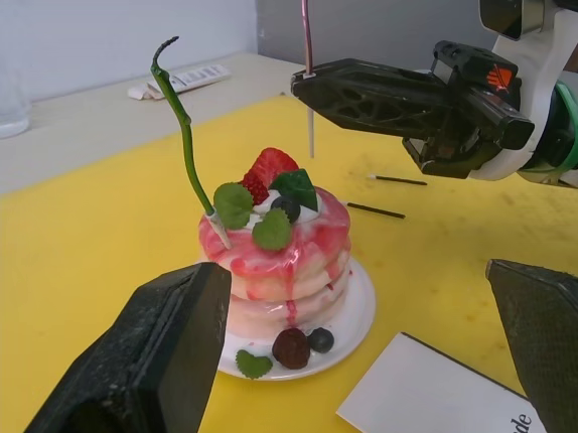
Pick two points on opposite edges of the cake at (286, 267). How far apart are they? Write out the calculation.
Real size ≈ 9.7 cm
Opposite edges: (254, 164), (306, 331)
Size in pixels = √((306 − 254)² + (331 − 164)²) = 175 px
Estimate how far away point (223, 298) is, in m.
0.094
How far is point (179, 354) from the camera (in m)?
0.064
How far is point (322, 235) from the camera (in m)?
0.204
